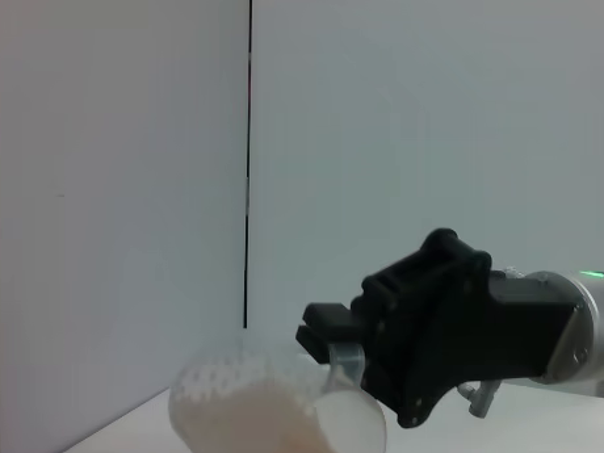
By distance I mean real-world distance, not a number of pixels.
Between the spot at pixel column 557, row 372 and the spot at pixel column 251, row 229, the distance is 23 inches.
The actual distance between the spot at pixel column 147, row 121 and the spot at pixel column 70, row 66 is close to 5 inches.
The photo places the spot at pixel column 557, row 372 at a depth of 17 inches.
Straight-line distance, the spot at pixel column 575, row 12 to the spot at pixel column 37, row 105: 20 inches.
